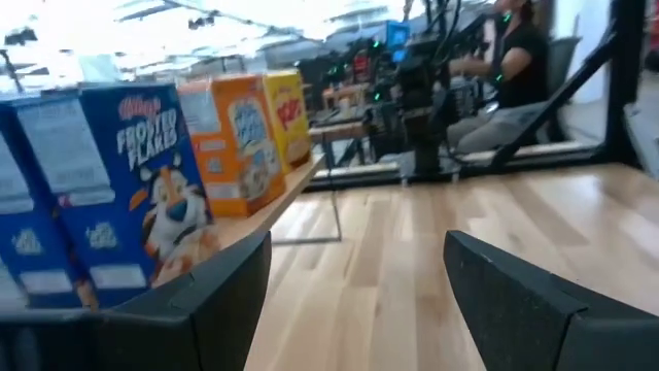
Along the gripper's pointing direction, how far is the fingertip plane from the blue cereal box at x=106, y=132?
Approximately 6.3 cm.

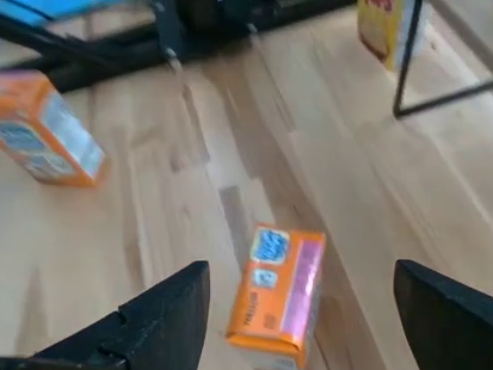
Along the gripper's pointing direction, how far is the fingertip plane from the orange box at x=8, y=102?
Approximately 23.6 cm.

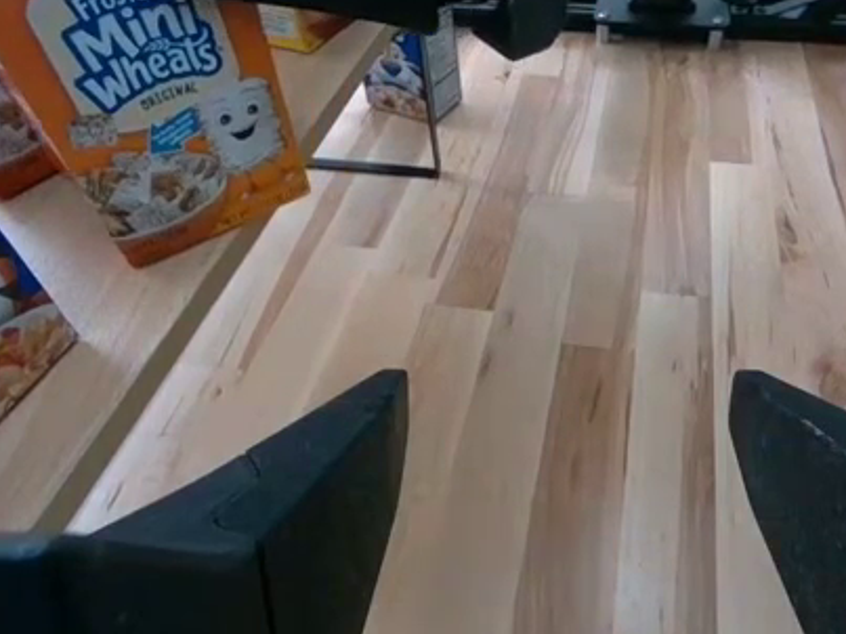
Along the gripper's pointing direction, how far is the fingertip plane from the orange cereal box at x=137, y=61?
Approximately 11.6 cm.

